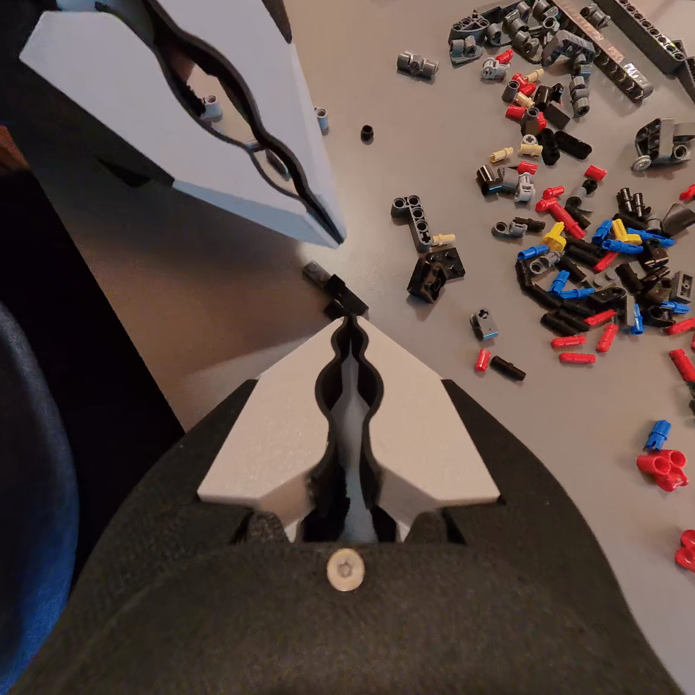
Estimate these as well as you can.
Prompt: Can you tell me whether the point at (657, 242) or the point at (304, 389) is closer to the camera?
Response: The point at (304, 389).

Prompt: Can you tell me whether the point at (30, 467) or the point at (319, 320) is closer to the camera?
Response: The point at (319, 320).

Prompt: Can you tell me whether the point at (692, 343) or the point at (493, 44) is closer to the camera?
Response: The point at (692, 343).

